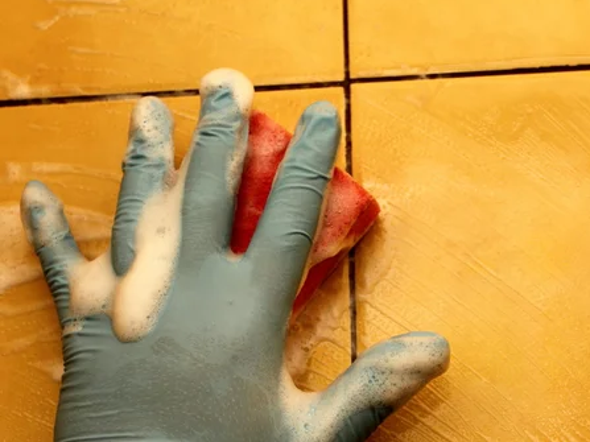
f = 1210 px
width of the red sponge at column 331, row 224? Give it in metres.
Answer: 0.066 m
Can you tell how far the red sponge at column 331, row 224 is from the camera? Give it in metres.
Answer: 0.494 m
